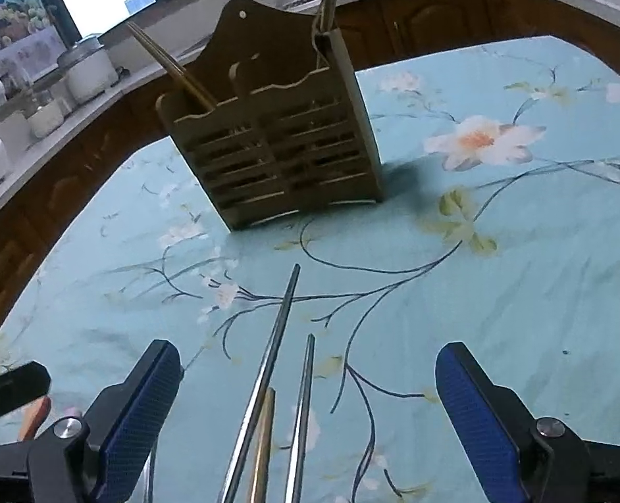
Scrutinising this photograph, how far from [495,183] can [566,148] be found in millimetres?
76

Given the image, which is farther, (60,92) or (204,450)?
(60,92)

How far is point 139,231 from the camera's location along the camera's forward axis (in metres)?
0.438

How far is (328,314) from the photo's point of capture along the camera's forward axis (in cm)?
24.8

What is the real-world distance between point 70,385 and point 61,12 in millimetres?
2458

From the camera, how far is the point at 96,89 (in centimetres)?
167.0

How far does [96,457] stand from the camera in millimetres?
68

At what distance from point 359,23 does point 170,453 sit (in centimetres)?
132.7

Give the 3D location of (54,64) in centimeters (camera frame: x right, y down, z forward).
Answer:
(-145.2, -105.7, 180.0)

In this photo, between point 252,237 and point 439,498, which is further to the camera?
point 252,237

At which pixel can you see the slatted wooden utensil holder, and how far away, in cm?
(284,142), 29.5 cm

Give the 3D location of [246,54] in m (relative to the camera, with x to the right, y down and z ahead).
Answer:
(-0.053, -0.164, 0.308)

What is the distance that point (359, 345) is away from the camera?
0.731 ft

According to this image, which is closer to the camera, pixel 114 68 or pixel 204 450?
pixel 204 450

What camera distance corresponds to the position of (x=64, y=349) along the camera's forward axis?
32.4 cm

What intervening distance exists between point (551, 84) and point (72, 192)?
1.340m

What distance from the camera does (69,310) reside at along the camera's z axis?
37.1 centimetres

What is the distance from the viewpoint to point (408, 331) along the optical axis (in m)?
0.216
